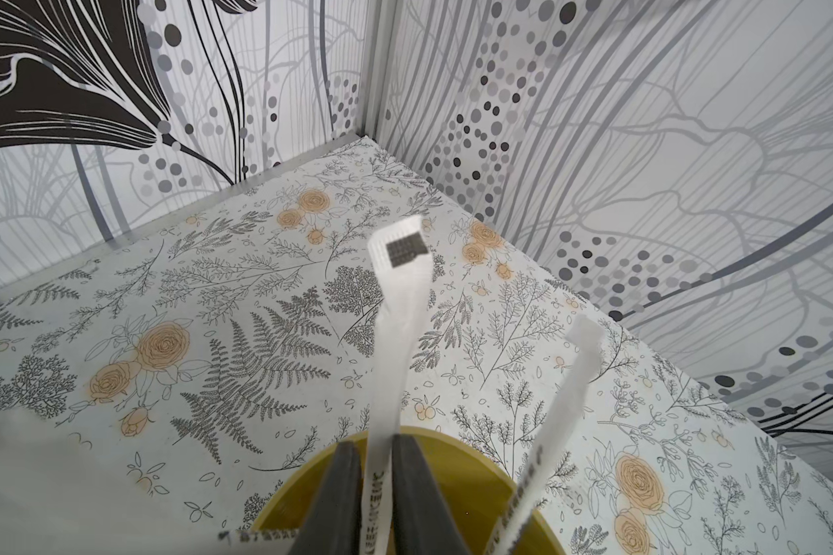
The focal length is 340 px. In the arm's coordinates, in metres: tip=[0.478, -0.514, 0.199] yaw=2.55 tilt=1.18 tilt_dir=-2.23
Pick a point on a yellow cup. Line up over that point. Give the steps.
Yellow cup: pixel (477, 474)
Spot straight below the gripper: (372, 452)
Offset right in the picture ≈ 0.043 m
Offset up in the picture ≈ 0.001 m
Picture right, in the arm's axes = (cos(yaw), sin(yaw)) = (cos(2.55), sin(2.55)) = (-0.830, 0.558)
Picture up, in the arm's axes = (-sin(yaw), cos(yaw)) = (-0.558, -0.830)
Move = offset right * picture right + offset up * picture up = 0.043 * (-0.830, 0.558) + 0.001 * (-0.558, -0.830) = (-0.036, 0.023) m
Target = tip + move = (0.478, -0.514) + (-0.036, 0.023) = (0.442, -0.491) m
Length of the move = sqrt((-0.036)^2 + 0.023^2) = 0.043 m
Already lined up (within 0.02 m)? 0.043 >= 0.02, so no
